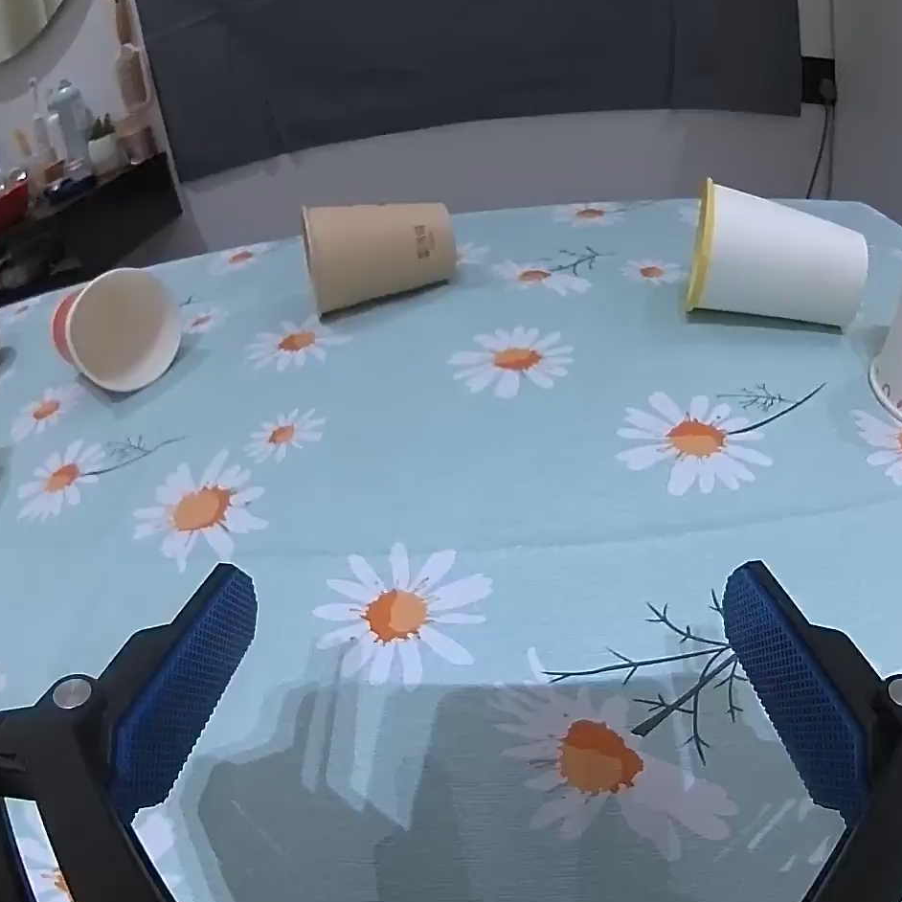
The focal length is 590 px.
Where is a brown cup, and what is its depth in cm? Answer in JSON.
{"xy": [364, 253], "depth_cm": 32.5}
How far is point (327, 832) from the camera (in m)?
0.116
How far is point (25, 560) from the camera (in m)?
0.201
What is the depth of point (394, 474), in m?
0.227
